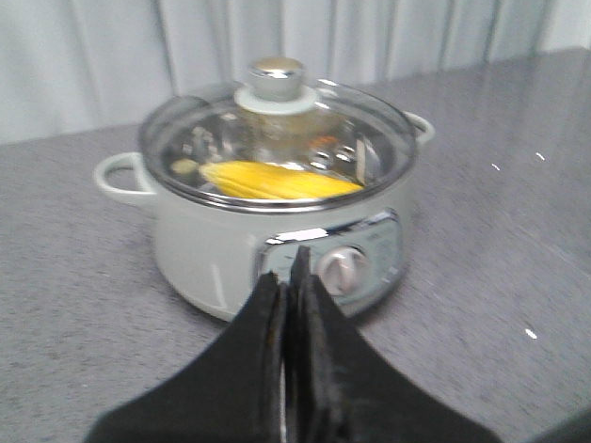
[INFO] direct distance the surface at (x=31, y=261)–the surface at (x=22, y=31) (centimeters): 33.4
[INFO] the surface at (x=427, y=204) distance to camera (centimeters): 55.3
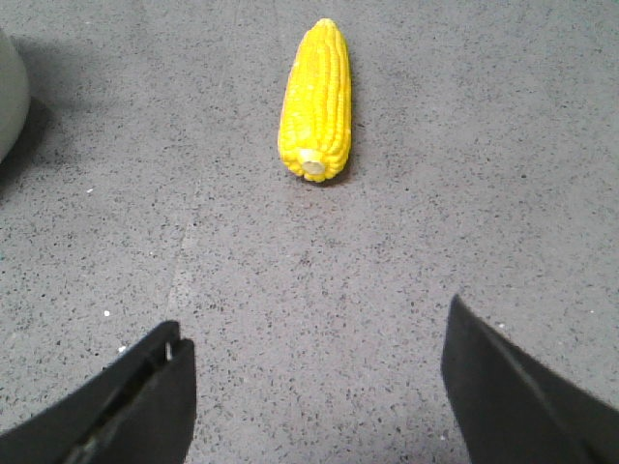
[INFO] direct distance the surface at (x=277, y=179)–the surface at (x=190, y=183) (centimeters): 6.5
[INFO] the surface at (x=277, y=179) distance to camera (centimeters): 35.6
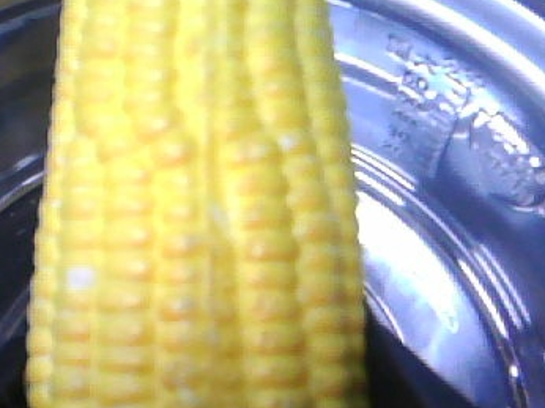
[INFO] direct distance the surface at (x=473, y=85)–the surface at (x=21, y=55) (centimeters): 11.7
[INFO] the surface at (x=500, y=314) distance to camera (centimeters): 20.7
